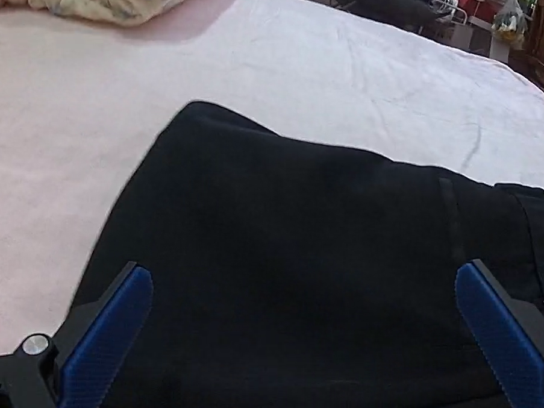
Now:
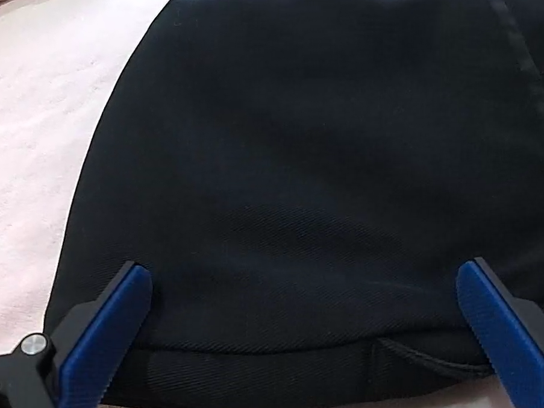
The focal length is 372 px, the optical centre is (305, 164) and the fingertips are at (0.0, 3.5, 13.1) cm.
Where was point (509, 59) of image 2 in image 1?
[445, 248]
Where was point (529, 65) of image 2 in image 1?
[460, 253]
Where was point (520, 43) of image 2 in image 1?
[459, 236]
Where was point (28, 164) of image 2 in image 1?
[28, 222]
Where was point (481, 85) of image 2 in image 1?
[416, 268]
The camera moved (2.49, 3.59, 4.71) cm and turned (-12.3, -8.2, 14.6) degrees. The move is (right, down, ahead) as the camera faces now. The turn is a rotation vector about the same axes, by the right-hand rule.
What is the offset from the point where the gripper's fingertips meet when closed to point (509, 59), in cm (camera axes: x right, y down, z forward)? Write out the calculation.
In image 1: (445, 248)
Lens distortion: too large to triangulate
Estimated depth ≈ 16.3 cm
Right of the camera ≈ 10.4 cm
Down from the camera ≈ -5.3 cm
Offset = (right, down, depth) − fingertips = (10.4, -5.3, 16.3) − (0.0, 3.5, 13.1) = (10.4, -8.8, 3.2) cm
Is that point where the fingertips would close? no
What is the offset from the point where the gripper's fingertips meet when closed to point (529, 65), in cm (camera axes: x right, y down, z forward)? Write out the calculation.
In image 1: (460, 253)
Lens distortion: too large to triangulate
Estimated depth ≈ 16.1 cm
Right of the camera ≈ 11.5 cm
Down from the camera ≈ -5.1 cm
Offset = (right, down, depth) − fingertips = (11.5, -5.1, 16.1) − (0.0, 3.5, 13.1) = (11.5, -8.6, 3.0) cm
Is that point where the fingertips would close? no
